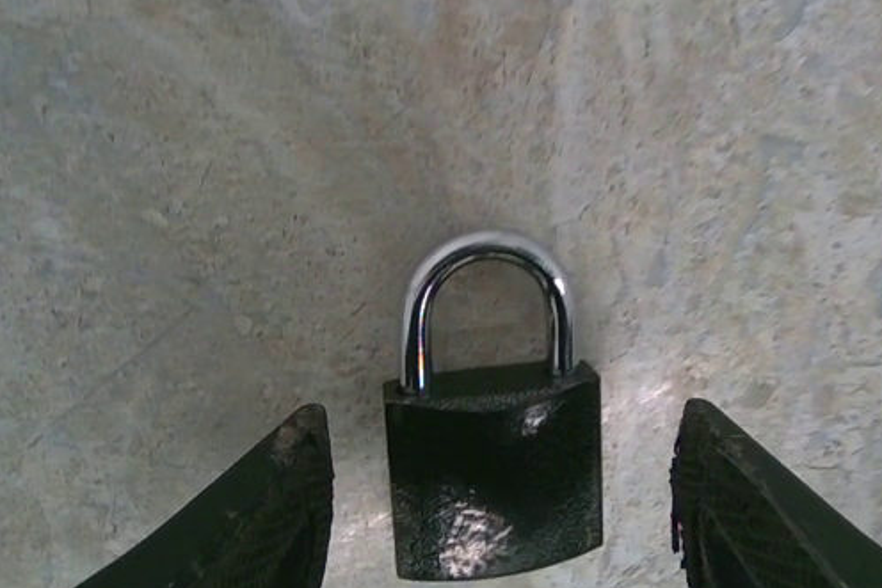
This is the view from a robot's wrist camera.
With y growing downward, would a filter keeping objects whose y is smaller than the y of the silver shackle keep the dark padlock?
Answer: no
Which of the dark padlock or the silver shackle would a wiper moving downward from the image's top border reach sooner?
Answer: the silver shackle
